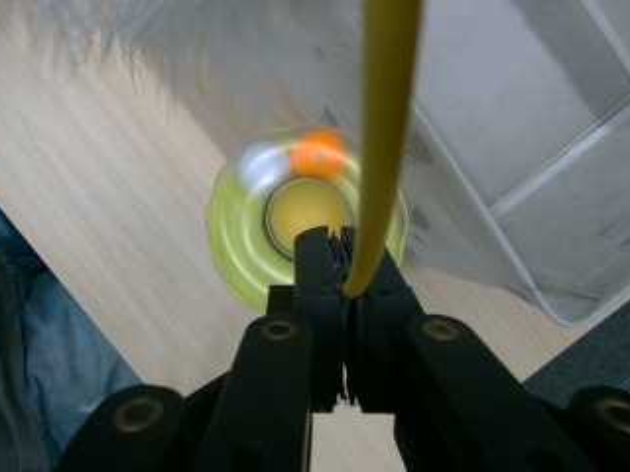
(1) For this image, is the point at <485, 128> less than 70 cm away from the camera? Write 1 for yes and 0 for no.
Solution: 1
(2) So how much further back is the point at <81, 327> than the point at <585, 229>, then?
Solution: About 12.1 cm.
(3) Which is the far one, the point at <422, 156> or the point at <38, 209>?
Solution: The point at <38, 209>.
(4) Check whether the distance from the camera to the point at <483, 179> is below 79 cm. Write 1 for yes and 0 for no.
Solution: 1
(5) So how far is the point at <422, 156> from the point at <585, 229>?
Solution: About 14.5 cm.
